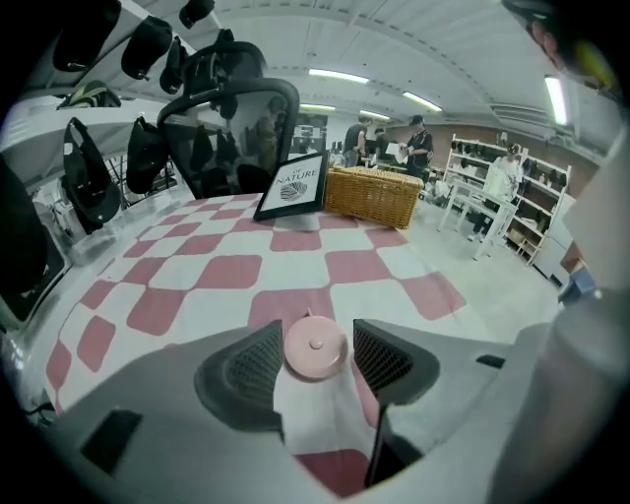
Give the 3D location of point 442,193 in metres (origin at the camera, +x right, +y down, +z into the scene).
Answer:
(2.972, -1.337, 2.789)

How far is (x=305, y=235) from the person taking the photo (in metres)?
0.262

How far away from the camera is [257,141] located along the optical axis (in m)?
0.403

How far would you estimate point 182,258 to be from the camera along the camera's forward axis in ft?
0.635

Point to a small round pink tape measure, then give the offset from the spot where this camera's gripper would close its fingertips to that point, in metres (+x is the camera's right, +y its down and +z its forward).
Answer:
[316,347], offset (-0.009, 0.020, -0.011)

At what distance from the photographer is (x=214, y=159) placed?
0.421 meters

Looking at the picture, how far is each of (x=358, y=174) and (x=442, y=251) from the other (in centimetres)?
178.3

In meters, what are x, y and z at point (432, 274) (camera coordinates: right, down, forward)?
(0.171, 0.037, 0.186)

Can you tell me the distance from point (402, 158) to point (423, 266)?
2.772 meters

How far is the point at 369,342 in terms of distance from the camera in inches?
3.50

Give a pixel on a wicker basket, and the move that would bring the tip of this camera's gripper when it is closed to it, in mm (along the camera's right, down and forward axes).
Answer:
[371, 196], offset (104, -163, 176)

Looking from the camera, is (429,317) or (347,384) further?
(429,317)

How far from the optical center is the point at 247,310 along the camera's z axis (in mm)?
139

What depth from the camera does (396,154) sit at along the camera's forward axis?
188.0cm

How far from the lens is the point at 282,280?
0.576ft

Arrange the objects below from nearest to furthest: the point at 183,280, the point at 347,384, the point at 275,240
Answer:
the point at 347,384 < the point at 183,280 < the point at 275,240

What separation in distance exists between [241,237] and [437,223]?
9.224 feet

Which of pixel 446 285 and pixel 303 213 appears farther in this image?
pixel 303 213

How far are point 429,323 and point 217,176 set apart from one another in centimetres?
70.8
